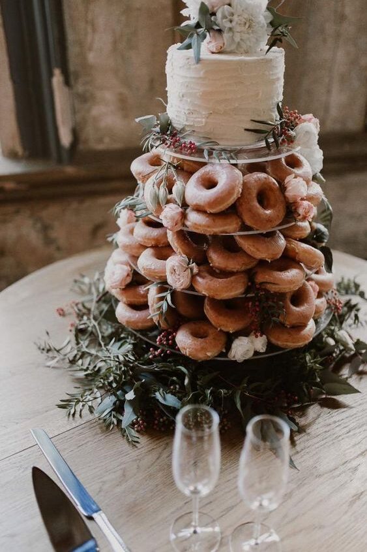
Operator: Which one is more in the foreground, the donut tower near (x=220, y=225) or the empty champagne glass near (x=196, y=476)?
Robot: empty champagne glass
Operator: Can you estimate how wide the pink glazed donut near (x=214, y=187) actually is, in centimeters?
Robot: 8.9
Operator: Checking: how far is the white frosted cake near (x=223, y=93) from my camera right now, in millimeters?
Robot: 1219
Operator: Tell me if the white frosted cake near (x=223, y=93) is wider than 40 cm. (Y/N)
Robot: N
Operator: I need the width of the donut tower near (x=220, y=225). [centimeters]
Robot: 29.4
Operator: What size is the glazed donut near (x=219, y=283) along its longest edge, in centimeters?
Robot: 8.3
